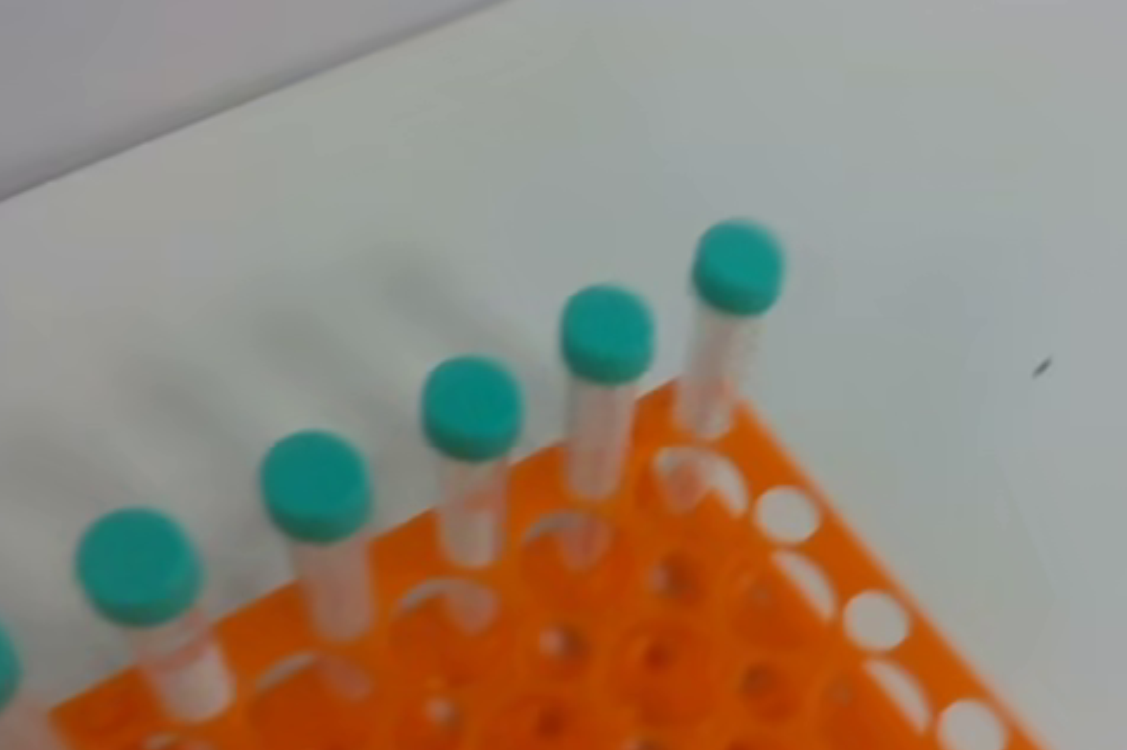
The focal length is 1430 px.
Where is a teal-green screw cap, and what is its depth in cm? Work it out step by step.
Pixel: (136, 559)
Opposite edges: (112, 515), (165, 620)
Size in the image = sqrt((165 - 112)**2 + (620 - 515)**2) = 118 px
Real size ~ 2.3 cm
Distance from the camera = focal length * real size / size in the image = 1430 * 2.3 / 118 = 27.9 cm
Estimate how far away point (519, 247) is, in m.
0.461
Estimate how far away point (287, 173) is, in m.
0.457
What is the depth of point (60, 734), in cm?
30.4
